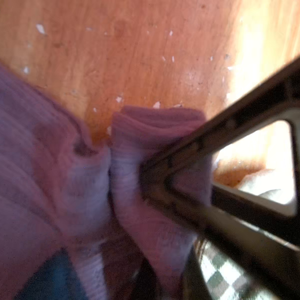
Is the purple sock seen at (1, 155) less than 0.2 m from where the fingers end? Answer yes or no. Yes.
